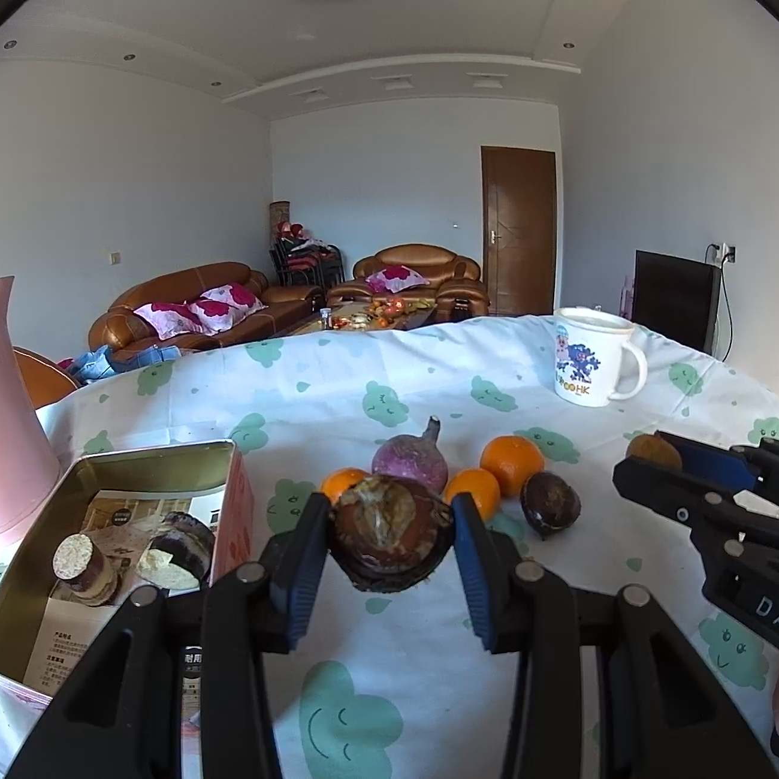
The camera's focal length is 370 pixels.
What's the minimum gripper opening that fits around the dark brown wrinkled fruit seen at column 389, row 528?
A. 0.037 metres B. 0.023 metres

A. 0.037 metres

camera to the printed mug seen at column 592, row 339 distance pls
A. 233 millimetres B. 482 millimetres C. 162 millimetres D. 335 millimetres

D. 335 millimetres

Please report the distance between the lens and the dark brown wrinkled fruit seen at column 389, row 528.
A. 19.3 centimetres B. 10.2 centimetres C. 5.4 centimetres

B. 10.2 centimetres

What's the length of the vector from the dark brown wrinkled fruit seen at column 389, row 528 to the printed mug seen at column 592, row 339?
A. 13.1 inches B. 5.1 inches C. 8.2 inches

A. 13.1 inches

